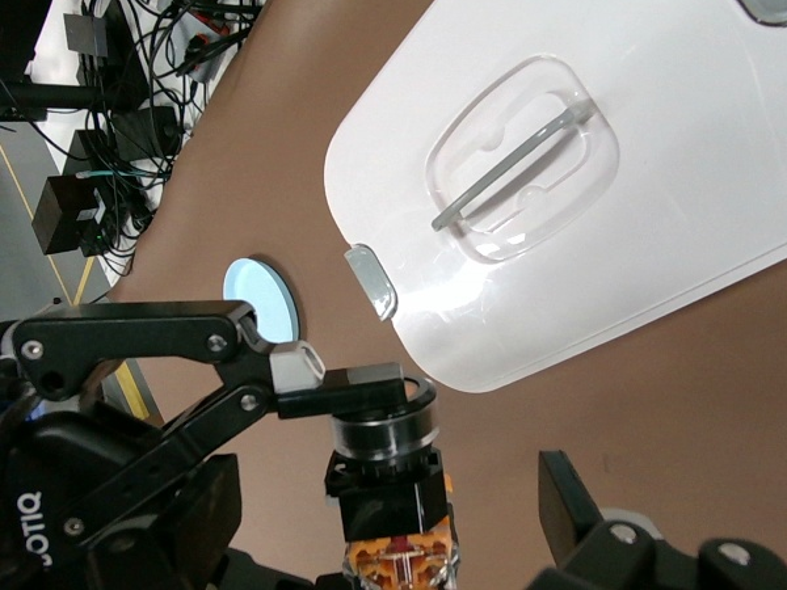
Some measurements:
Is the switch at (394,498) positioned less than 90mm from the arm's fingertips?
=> Yes.
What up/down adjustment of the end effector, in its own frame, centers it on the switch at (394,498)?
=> Down: 31mm.
